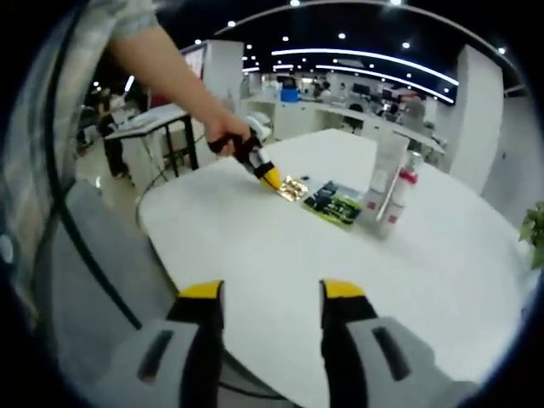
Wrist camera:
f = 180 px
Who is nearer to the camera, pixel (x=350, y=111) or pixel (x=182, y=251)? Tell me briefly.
Pixel (x=182, y=251), I think.
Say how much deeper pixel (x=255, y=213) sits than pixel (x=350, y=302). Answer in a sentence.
The gap is 26.7cm.
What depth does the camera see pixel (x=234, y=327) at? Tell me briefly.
Maybe 16.9cm.
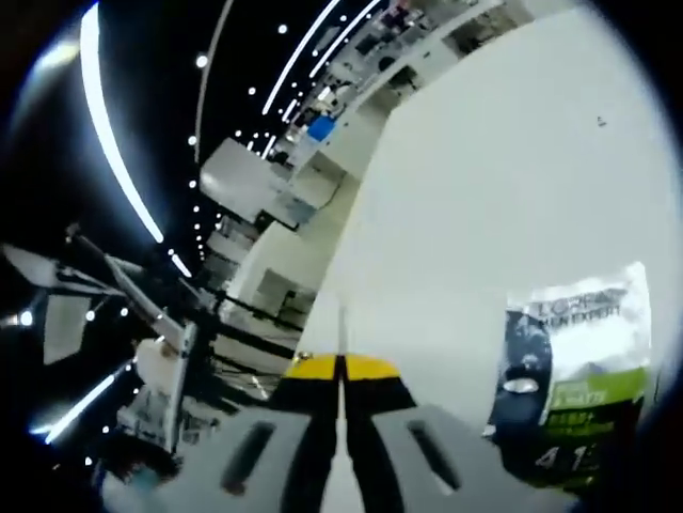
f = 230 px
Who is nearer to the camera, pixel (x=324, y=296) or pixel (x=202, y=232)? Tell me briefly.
Pixel (x=324, y=296), I think.
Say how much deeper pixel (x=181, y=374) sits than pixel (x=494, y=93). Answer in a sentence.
The gap is 4.5cm.
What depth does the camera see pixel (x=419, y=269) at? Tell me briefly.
Maybe 22.3cm.
